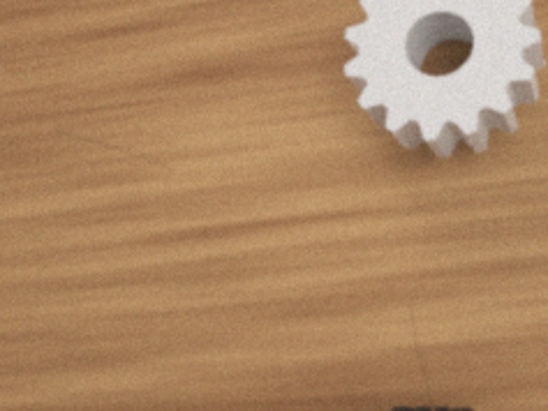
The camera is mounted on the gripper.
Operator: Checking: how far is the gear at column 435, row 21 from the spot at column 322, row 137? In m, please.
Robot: 0.032
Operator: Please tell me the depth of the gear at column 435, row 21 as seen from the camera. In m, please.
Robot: 0.129
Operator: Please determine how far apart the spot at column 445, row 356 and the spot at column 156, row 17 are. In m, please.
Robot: 0.094
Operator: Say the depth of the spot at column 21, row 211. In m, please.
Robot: 0.168
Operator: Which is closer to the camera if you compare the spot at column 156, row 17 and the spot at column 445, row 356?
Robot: spot at column 445, row 356
